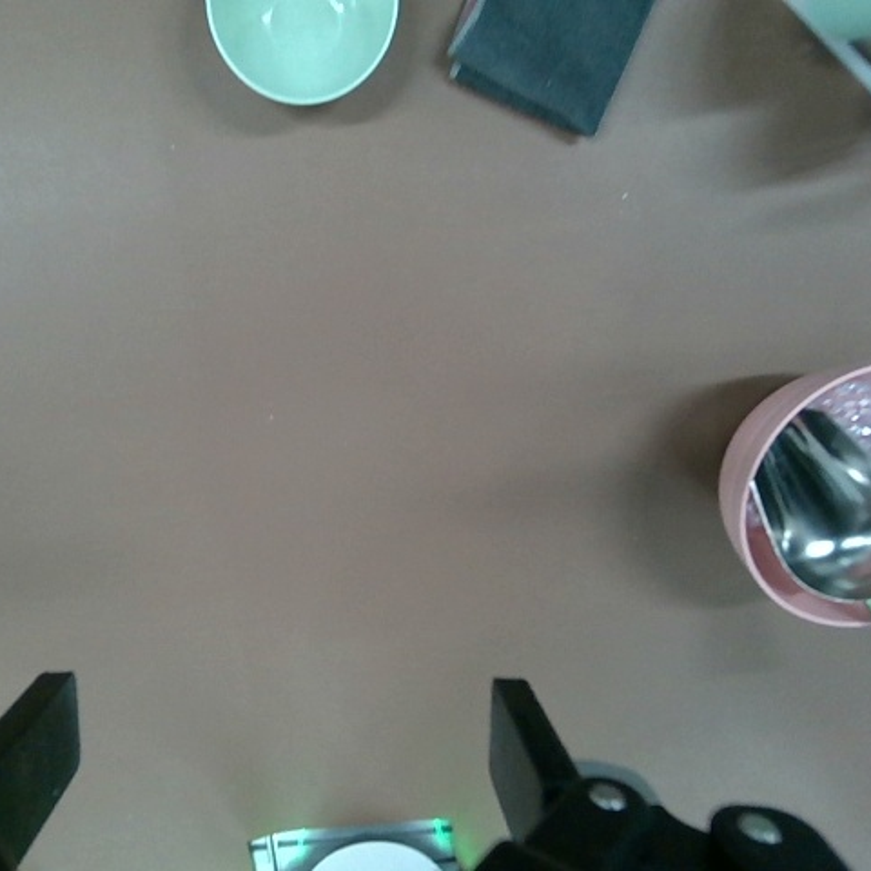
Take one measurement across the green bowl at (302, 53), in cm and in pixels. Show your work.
Actual span ≈ 10.8 cm
Opposite edges: (220, 52), (385, 52)
Span in the image = 385 − 220 = 165 px
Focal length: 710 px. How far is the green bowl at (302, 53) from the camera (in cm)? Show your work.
Depth = focal length × actual span ÷ span in the image = 710 × 10.8 ÷ 165 = 46.5 cm
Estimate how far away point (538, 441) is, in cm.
56.6
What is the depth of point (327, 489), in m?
0.576
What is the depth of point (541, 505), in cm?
58.1
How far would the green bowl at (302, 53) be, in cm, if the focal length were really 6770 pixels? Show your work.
Depth = focal length × actual span ÷ span in the image = 6770 × 10.8 ÷ 165 = 443.1 cm
